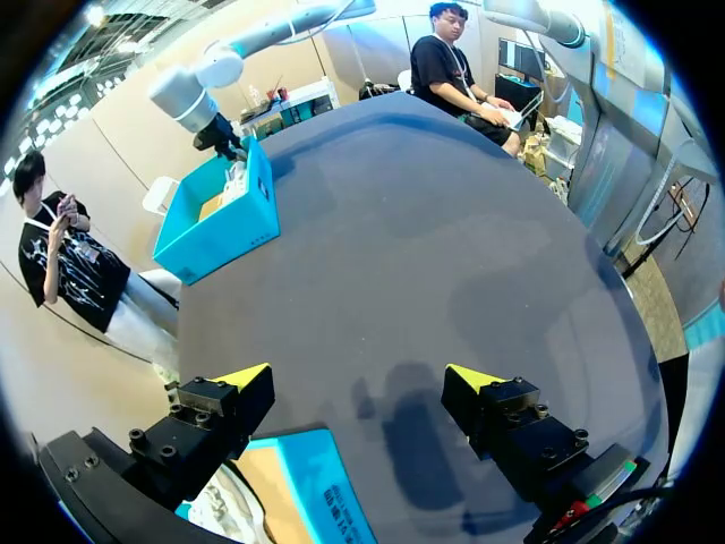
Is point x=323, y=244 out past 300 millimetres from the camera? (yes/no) yes
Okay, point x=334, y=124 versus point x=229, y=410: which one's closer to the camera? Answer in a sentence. It looks like point x=229, y=410 is nearer.
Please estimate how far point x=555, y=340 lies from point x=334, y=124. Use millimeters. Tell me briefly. About 937 millimetres.
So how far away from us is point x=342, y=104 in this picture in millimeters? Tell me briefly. Approximately 1872 millimetres.
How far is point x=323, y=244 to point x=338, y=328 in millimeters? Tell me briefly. Around 180 millimetres, point to point.
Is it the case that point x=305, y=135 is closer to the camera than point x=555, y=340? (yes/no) no
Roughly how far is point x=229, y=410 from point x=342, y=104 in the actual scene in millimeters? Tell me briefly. Straight line: 2491 millimetres.
